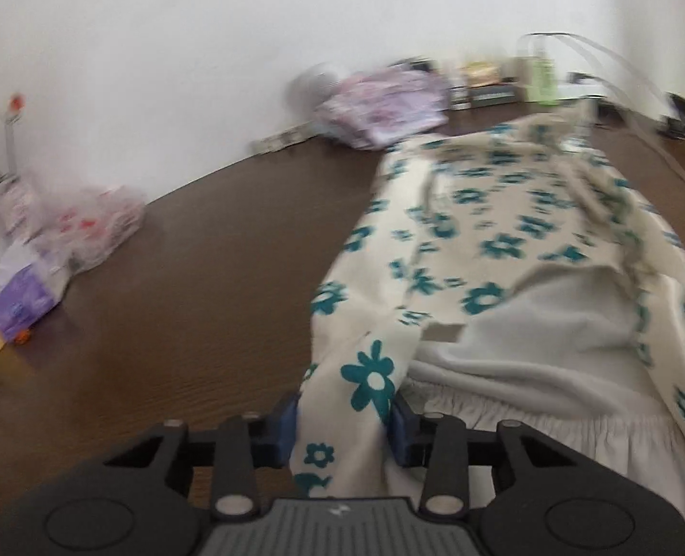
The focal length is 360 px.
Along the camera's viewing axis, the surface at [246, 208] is 17 inches out.
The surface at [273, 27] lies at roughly 21 inches from the camera.
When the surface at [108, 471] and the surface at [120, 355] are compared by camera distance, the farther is the surface at [120, 355].
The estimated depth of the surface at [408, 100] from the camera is 18 inches.
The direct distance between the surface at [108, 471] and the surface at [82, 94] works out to 30 inches.
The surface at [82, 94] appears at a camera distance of 20 inches.
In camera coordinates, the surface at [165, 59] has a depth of 20 inches.
